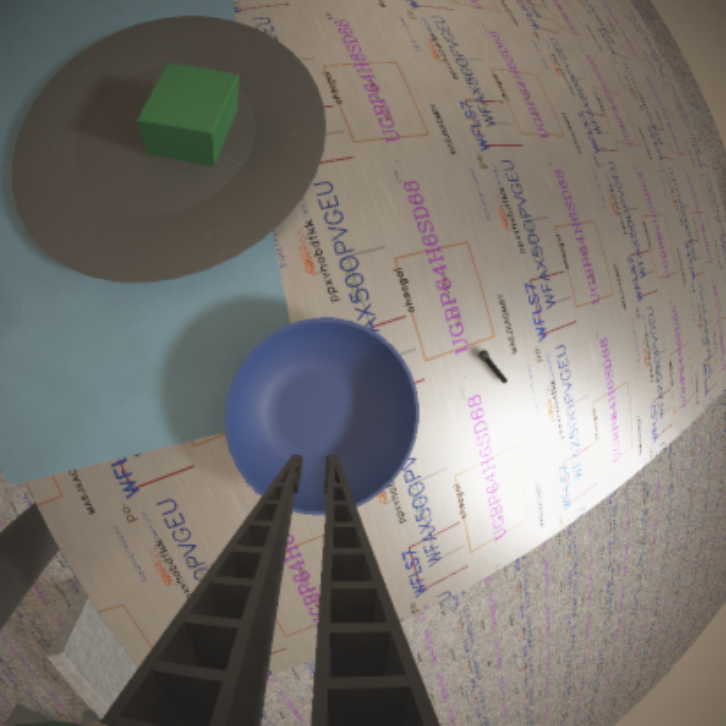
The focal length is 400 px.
depth from camera for the cube at (x=189, y=113)
No need to be exact.
21 centimeters

Please report the distance between the lens and the spot at pixel (x=224, y=473). No need to be exact.
28 centimeters

What's the as-the-crow-flies distance from the spot at pixel (x=192, y=335) to the bolt at (x=492, y=365)? No need to be exact.
25 centimeters

